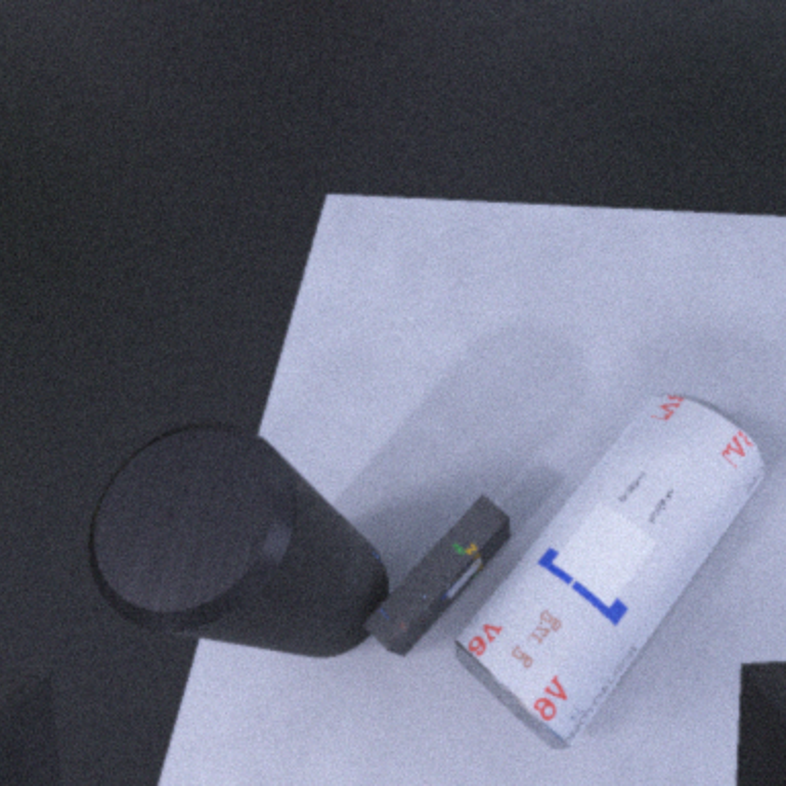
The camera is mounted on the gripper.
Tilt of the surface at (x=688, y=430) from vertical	77 degrees
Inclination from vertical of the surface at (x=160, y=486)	90 degrees
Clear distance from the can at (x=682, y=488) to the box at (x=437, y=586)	1.2 cm
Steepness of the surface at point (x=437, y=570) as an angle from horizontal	0 degrees
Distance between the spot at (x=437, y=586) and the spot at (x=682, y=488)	9.6 cm
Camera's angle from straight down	27 degrees
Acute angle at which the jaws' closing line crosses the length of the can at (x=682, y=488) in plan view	48 degrees
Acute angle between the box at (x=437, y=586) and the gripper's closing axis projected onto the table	46 degrees
